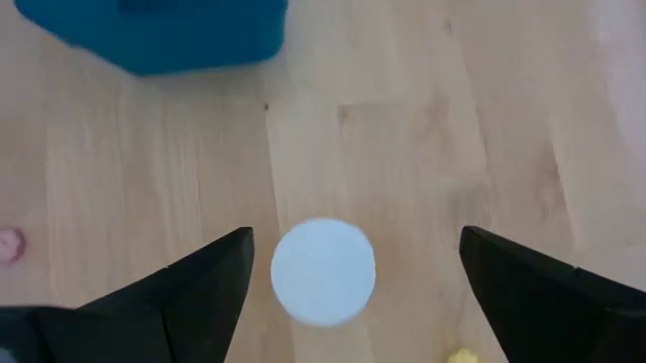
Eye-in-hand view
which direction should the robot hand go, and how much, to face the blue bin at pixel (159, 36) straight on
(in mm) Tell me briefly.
Move 95 mm left and 68 mm up.
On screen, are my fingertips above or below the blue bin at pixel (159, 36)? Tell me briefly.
The fingertips appear below the blue bin at pixel (159, 36) in the 2D image.
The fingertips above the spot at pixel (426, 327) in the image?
Yes.
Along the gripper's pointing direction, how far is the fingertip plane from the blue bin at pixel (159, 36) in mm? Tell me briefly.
Estimated 85 mm.
